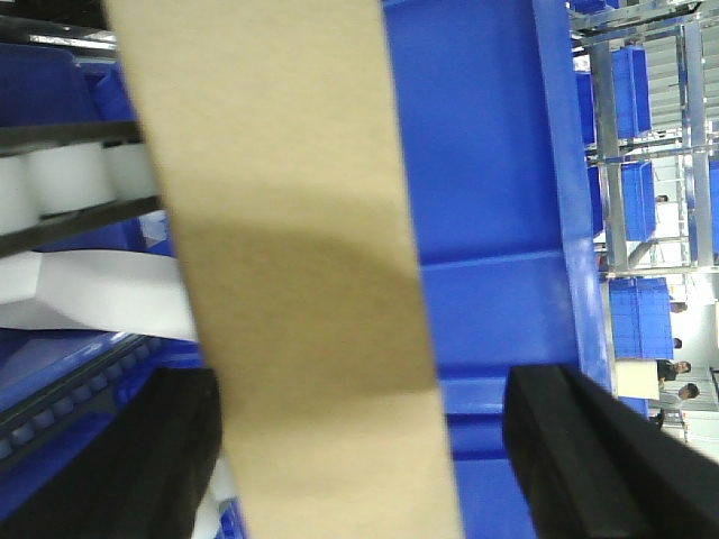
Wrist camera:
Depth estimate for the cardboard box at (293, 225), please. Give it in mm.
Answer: That's 111 mm.
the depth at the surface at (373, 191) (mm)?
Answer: I'd estimate 110 mm.
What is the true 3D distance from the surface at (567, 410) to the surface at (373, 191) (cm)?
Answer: 5.3 cm or so.
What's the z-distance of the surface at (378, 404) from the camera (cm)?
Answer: Estimated at 11.8 cm.
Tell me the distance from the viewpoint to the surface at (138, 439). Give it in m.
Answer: Roughly 0.086 m from the viewpoint.
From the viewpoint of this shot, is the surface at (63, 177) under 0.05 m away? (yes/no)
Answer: no
